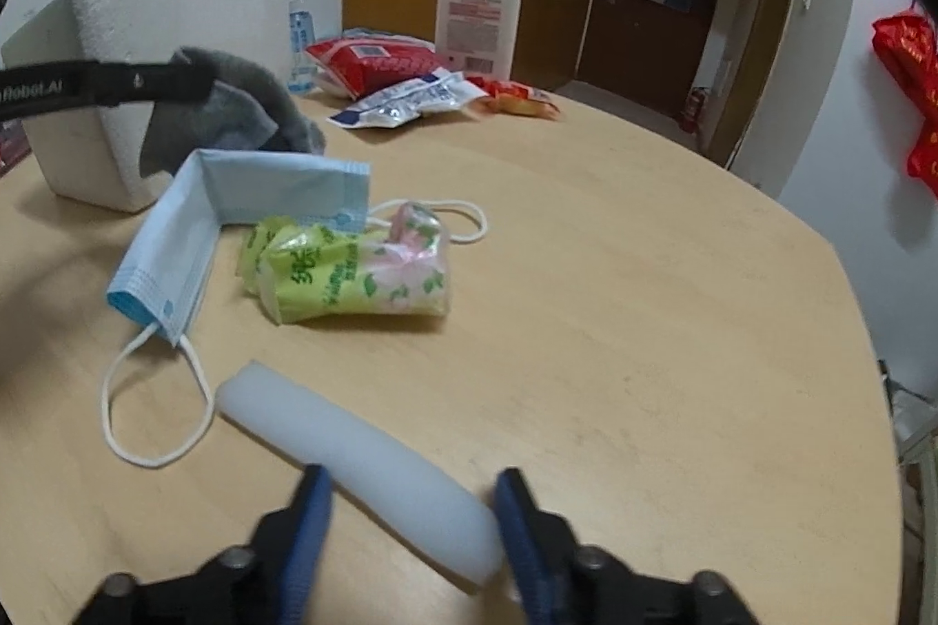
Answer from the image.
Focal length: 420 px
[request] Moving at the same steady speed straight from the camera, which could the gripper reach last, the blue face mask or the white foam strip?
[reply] the blue face mask
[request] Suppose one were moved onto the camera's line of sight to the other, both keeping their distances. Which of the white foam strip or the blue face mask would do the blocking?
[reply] the white foam strip
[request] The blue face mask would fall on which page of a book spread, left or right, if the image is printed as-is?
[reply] left
